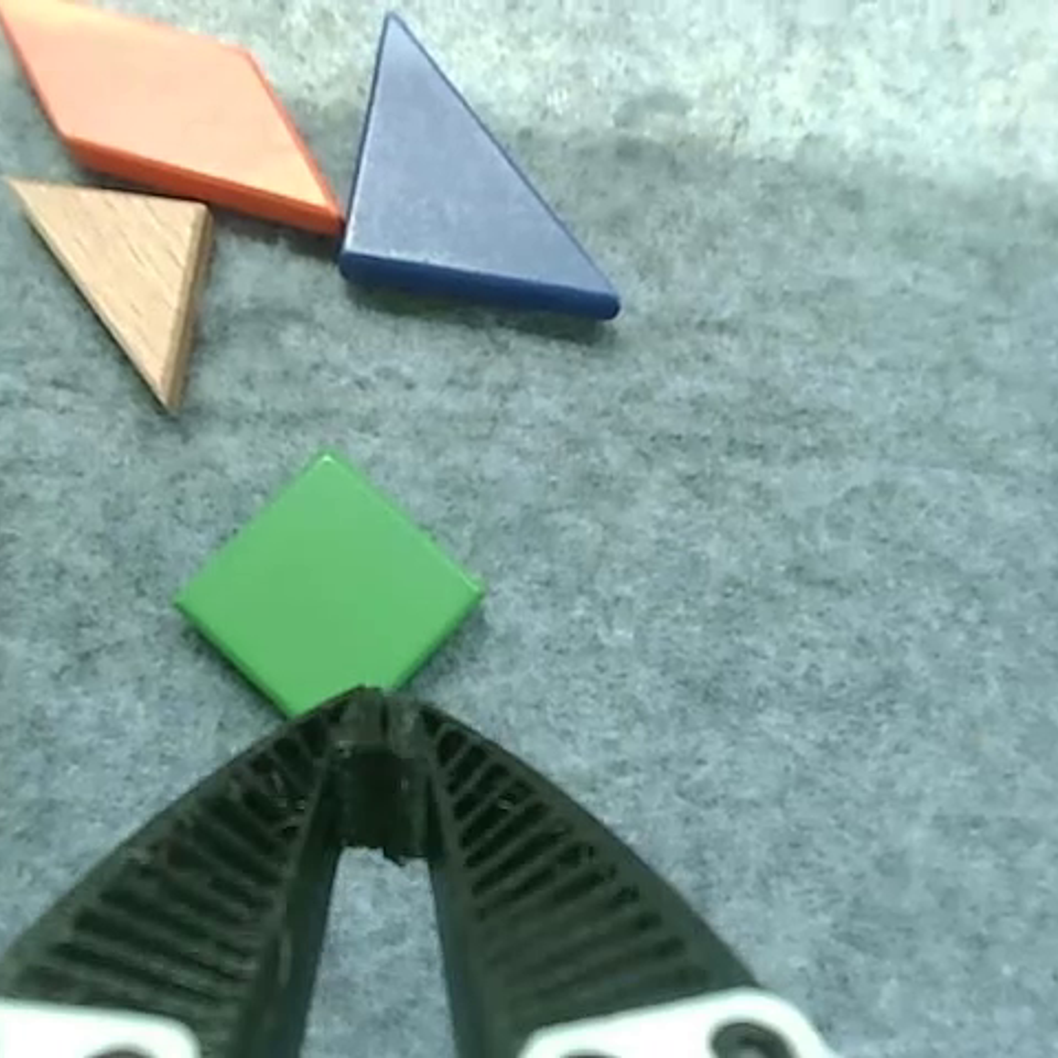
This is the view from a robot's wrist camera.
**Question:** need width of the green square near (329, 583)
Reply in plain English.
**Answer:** 3.5 cm wide.

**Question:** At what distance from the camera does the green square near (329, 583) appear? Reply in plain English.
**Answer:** 15.7 cm or so.

